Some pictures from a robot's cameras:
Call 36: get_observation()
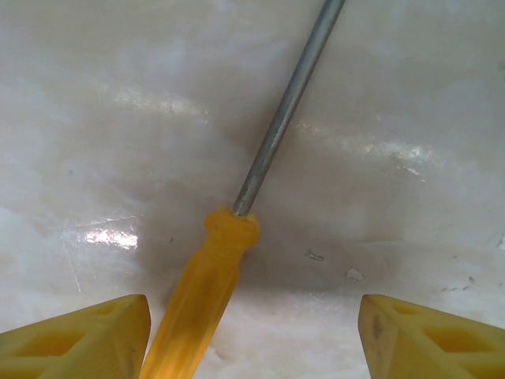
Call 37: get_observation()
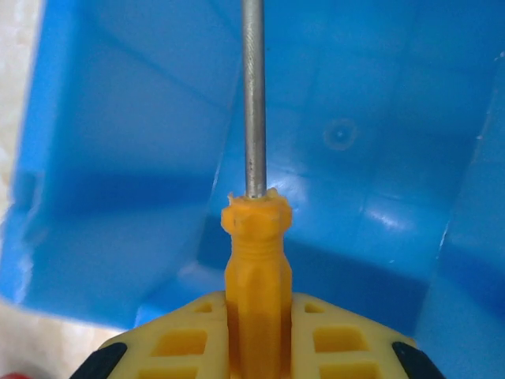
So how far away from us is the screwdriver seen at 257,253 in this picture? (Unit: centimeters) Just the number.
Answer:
7.0
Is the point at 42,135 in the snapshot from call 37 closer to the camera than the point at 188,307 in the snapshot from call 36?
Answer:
Yep
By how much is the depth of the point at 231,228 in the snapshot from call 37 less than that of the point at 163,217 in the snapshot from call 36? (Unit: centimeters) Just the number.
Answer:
3.4
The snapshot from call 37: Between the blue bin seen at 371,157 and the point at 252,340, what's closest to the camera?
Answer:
point at 252,340
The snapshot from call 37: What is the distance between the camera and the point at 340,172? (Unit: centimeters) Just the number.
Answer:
16.6
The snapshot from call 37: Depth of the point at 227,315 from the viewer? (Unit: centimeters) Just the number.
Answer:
7.7
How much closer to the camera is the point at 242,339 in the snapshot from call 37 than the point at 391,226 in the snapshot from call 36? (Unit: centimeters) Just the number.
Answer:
3.5
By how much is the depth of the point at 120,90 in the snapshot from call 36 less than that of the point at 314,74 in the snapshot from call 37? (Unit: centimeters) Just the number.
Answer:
7.0
